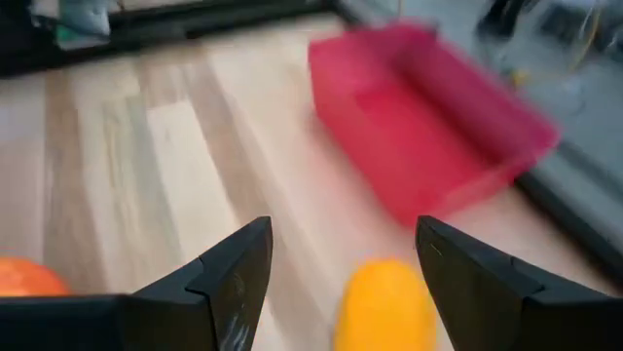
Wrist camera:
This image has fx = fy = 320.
<question>Which side of the fingers is the orange fruit @ (385, 320) on, and how far over? Use a full sentence.</question>
<answer>To be in line with the orange fruit @ (385, 320), the fingertips should slide 0.026 metres right.</answer>
<question>Am I supposed to move up or down in my camera frame to point at the orange fruit @ (385, 320)? Use a full sentence.</question>
<answer>In the camera picture, the vertical way to aim at the orange fruit @ (385, 320) is down.</answer>
<question>Tool tip moves 0.02 metres along its heading. Still short of the orange fruit @ (385, 320) afterwards?</question>
<answer>yes</answer>
